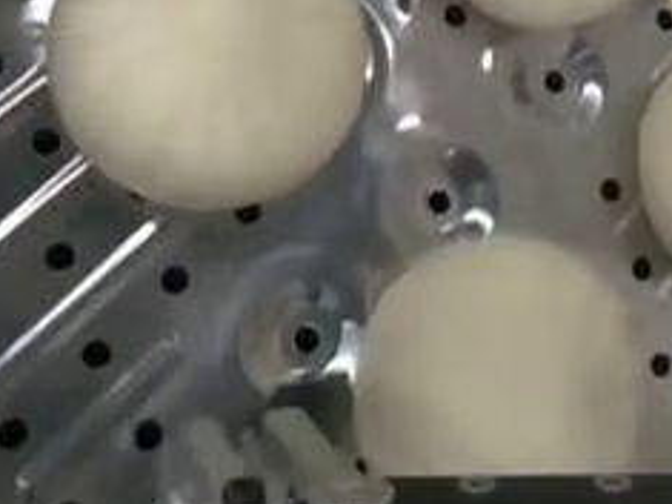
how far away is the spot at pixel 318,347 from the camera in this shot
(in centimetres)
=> 25.3
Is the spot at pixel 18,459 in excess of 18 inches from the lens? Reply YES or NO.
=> NO.
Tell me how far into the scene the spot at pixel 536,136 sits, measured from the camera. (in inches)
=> 10.4
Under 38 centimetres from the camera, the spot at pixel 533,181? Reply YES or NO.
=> YES.
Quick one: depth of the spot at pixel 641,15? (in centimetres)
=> 27.2
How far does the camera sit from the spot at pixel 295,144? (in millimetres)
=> 221
